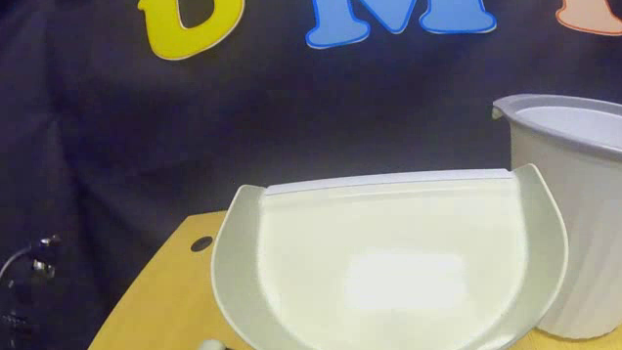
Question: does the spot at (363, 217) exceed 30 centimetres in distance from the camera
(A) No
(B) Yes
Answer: (A)

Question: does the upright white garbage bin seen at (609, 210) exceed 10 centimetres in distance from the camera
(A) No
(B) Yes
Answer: (B)

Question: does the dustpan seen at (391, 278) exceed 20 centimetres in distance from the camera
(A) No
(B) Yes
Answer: (A)

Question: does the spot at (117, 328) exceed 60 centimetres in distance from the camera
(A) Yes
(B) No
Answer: (B)

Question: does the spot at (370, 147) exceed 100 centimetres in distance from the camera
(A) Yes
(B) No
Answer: (B)

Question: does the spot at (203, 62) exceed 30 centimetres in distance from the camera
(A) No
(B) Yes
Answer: (B)

